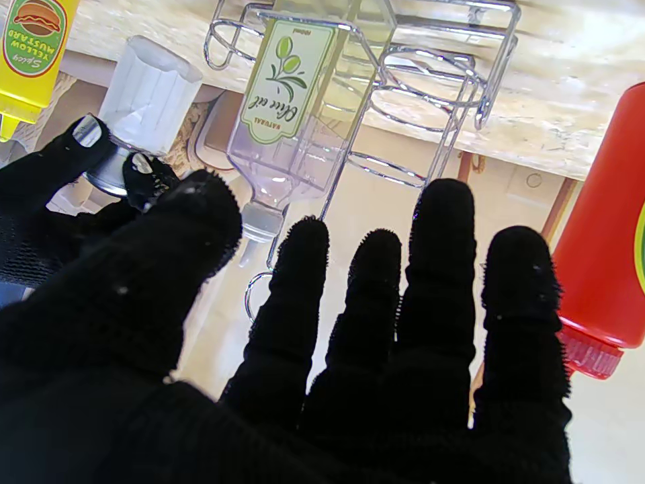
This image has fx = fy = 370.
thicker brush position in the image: no thicker brush visible
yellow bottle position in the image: (31, 47)
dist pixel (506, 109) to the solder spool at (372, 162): no solder spool visible
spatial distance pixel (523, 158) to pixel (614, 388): 8.7 inches
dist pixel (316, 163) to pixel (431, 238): 3.4 inches
